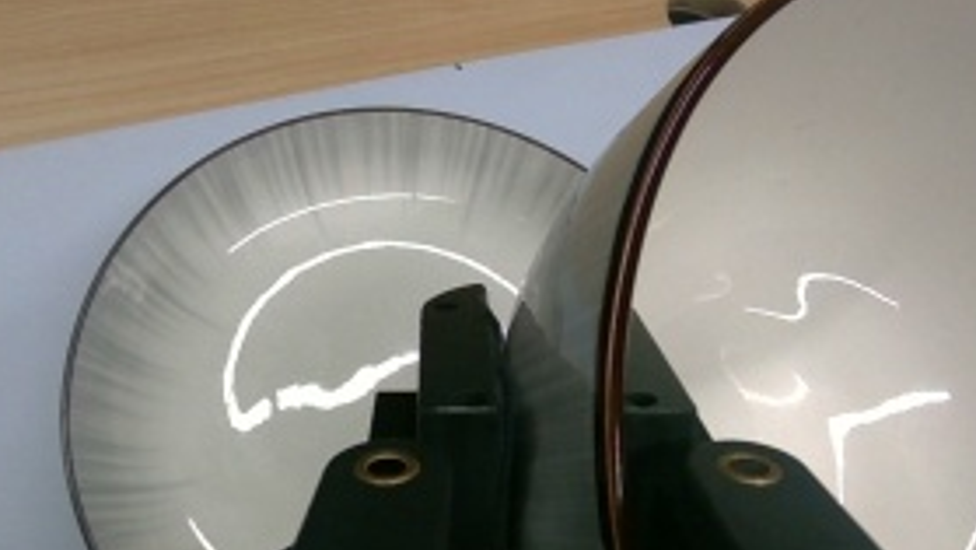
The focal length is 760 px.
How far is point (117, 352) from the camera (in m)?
0.193
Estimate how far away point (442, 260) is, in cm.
24.3
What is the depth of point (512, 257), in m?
0.246
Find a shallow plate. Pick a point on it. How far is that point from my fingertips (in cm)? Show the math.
Where the fingertips would meet: at (502, 356), depth ≈ 10.8 cm
Shallow plate: at (362, 208), depth ≈ 23.6 cm
Forward = object depth - fingertip depth = 23.6 - 10.8 = 12.8 cm
Right of the fingertips ≈ -3.8 cm
Down from the fingertips ≈ -5.1 cm
Straight-line distance = sqrt(forward^2 + right^2 + down^2) = sqrt(12.8^2 + (-3.8)^2 + (-5.1)^2) = 14.3 cm
